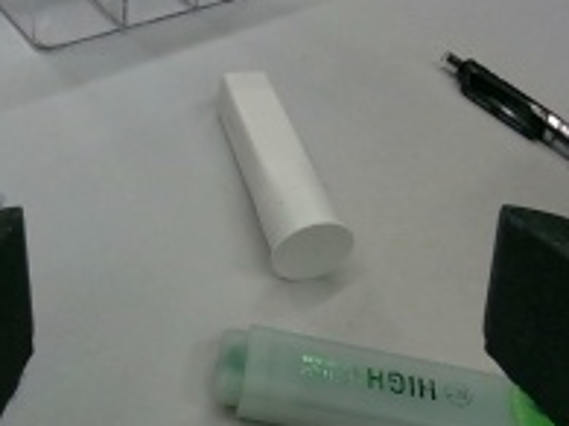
Seen from the camera, of the green highlighter @ [401, 404] and the spot at pixel [21, 118] the further one is the spot at pixel [21, 118].
The camera is separated from the spot at pixel [249, 386] by 16.5 centimeters.
Between the spot at pixel [97, 281] and the spot at pixel [21, 345], the one closer to the camera is the spot at pixel [21, 345].
The distance separating the green highlighter @ [401, 404] and the spot at pixel [97, 281] is roughly 9.5 centimeters.
Of the spot at pixel [176, 214] and the spot at pixel [313, 21], the one farther from the camera is the spot at pixel [313, 21].
The actual distance between the spot at pixel [59, 281] and the spot at pixel [21, 345] is close to 10.8 centimeters.
Looking through the camera, the spot at pixel [59, 281] is about 19.0 centimeters away.
